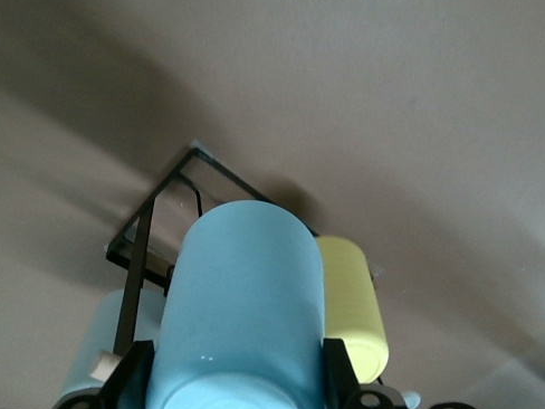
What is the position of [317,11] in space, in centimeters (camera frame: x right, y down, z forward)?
(3.3, -14.0, 31.0)

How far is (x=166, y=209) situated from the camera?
0.381 meters

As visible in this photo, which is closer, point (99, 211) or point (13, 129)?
point (13, 129)

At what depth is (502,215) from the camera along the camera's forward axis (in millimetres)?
448

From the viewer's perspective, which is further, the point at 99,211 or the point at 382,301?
the point at 382,301

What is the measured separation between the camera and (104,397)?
11.8cm

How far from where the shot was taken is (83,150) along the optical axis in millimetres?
339

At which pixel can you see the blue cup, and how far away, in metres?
(238, 341), 0.133 metres

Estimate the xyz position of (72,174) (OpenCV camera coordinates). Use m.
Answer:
(-0.164, -0.024, 0.349)

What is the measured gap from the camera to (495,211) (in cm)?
44.5

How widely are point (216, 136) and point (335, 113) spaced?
3.94 inches

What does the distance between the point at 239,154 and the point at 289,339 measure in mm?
242

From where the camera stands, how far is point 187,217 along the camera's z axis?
38.8 centimetres

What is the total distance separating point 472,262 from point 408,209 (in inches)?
4.74

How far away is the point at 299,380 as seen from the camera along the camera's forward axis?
0.131m

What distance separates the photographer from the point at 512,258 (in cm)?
48.7

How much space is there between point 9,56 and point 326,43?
0.743 ft

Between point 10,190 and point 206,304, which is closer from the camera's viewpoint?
point 206,304
